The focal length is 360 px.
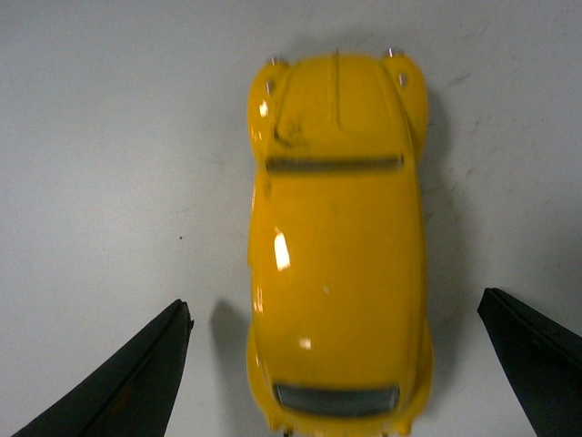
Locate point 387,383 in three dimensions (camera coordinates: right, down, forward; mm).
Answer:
(20, 33, 75)

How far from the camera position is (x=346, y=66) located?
0.280 feet

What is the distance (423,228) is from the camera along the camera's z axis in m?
0.083

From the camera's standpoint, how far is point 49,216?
0.117 meters

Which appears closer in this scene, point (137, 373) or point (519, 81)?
point (137, 373)

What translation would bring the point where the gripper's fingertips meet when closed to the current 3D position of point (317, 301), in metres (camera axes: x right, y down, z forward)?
(-0.002, -0.006, -0.025)

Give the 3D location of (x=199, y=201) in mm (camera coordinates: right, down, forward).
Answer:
(-28, -6, 110)

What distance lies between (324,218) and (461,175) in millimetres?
51

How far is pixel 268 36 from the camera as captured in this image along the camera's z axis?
11.0 centimetres

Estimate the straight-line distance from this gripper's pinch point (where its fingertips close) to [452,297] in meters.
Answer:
0.038

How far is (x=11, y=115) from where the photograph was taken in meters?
0.120

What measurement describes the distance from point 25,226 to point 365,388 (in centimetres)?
11.6

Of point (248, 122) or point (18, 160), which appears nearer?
point (248, 122)

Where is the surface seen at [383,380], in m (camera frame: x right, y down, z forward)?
(0.019, 0.033, 0.075)

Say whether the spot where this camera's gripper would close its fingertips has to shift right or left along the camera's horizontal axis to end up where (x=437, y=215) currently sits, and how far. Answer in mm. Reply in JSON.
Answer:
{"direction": "right", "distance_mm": 34}

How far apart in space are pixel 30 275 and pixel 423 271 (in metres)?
0.121

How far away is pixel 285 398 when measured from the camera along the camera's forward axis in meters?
0.078

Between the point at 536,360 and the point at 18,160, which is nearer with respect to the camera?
the point at 536,360

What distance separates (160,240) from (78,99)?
0.178 feet

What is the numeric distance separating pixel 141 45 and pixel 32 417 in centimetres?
12.6

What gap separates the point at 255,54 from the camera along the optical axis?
0.110 meters

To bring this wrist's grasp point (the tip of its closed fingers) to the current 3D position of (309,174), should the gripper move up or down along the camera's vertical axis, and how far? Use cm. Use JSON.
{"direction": "up", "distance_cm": 3.3}

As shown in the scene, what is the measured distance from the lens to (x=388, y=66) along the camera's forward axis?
0.089 m

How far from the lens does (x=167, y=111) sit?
0.369 ft

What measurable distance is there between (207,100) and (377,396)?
0.304 ft
